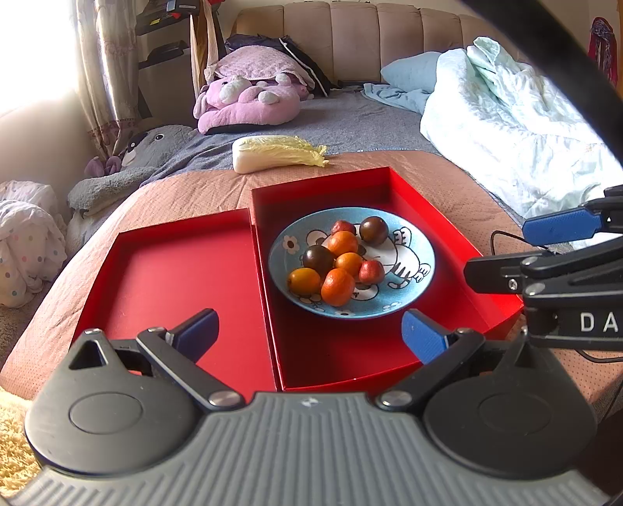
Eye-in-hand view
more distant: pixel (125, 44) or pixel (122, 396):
pixel (125, 44)
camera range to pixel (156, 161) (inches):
45.9
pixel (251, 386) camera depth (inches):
10.0
